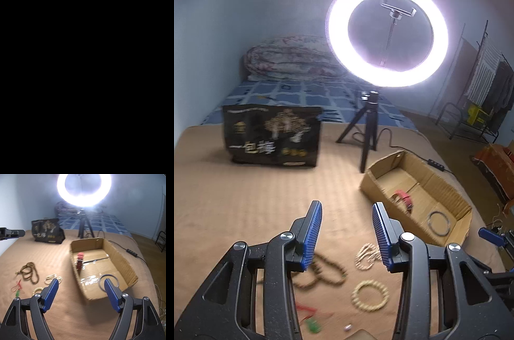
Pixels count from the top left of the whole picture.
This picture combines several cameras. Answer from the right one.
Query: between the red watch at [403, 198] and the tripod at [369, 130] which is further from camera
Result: the tripod
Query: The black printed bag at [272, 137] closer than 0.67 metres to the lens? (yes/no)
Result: yes
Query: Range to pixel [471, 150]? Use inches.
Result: 61.4 inches
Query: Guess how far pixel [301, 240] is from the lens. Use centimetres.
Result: 7.7 centimetres
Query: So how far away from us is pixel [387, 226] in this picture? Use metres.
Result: 0.089 metres
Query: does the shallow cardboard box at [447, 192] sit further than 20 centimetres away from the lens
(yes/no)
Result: yes
